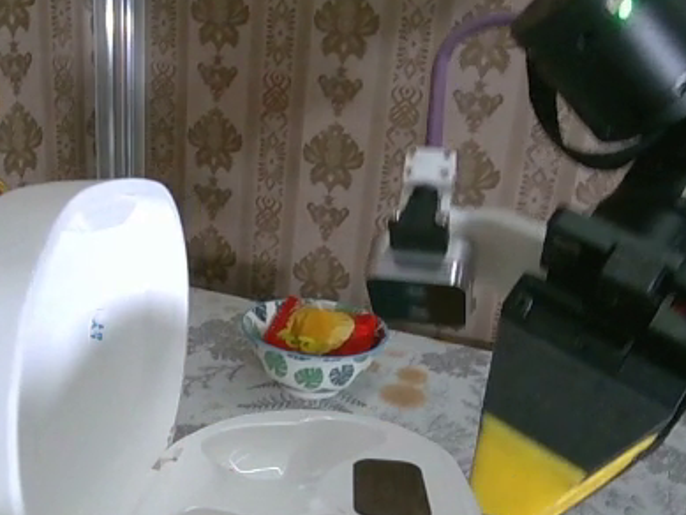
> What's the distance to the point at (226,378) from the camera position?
Maybe 58 centimeters.
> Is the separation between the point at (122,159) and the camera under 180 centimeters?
Yes
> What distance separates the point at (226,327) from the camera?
Its depth is about 68 centimeters.
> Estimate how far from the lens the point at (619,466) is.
I'd say 21 centimeters.
